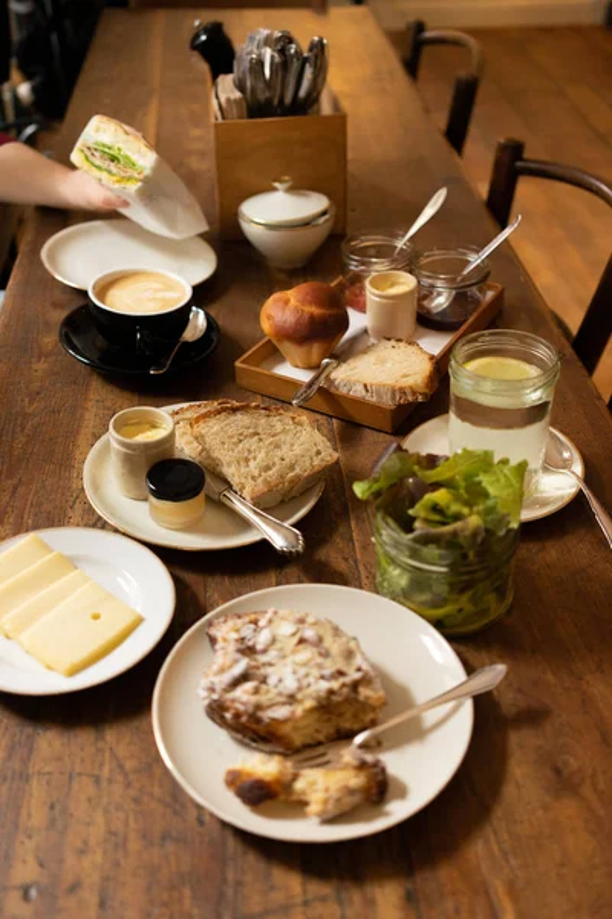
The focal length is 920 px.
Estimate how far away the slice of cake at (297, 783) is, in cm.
72.3
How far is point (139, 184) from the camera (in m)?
1.558
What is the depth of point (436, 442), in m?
1.090
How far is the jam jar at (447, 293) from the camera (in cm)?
141.5
